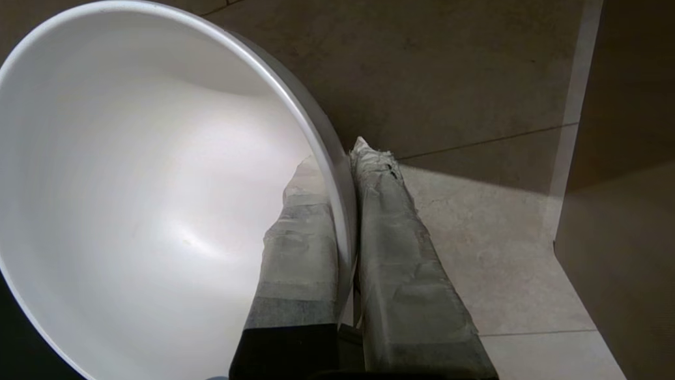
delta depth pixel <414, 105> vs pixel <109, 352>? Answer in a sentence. Pixel <414, 105> is more remote from the camera than pixel <109, 352> by 54.8 centimetres.
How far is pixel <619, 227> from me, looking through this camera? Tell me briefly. The depth of pixel <619, 227> is 41.6 centimetres.
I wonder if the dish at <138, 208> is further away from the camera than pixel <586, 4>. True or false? false
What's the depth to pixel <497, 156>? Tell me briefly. In camera coordinates, pixel <497, 156> has a depth of 67.2 centimetres.
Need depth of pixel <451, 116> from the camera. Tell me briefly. Pixel <451, 116> sits 67.6 centimetres from the camera.
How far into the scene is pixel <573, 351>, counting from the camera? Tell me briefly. Judging by eye, pixel <573, 351> is 70.8 centimetres from the camera.
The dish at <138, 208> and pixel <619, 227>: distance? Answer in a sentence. The straight-line distance between the dish at <138, 208> and pixel <619, 227> is 43.1 centimetres.
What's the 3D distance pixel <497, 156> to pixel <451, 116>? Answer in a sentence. The actual distance between pixel <497, 156> and pixel <451, 116> is close to 9.3 centimetres.
